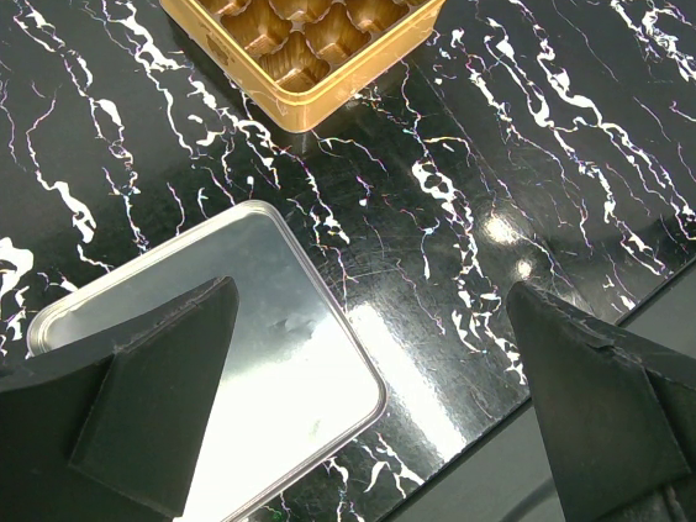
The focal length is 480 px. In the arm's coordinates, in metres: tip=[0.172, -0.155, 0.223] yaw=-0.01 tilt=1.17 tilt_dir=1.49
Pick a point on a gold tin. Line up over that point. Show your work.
Gold tin: pixel (301, 29)
Where the gripper would land: (326, 341)
Error right in the image: about -0.033 m
Error up in the image: about 0.225 m
Image right, in the arm's axes = (cos(yaw), sin(yaw)) = (cos(-0.01), sin(-0.01)) = (1.000, -0.010)
Image up, in the arm's axes = (-sin(yaw), cos(yaw)) = (0.010, 1.000)
Move = error right * image right + error up * image up = -0.033 * (1.000, -0.010) + 0.225 * (0.010, 1.000) = (-0.031, 0.225) m
Target = tip + move = (0.172, -0.155) + (-0.031, 0.225) = (0.141, 0.070) m
Distance to move = sqrt((-0.031)^2 + 0.225^2) = 0.227 m
Lined up already (within 0.02 m)? 0.227 >= 0.02, so no
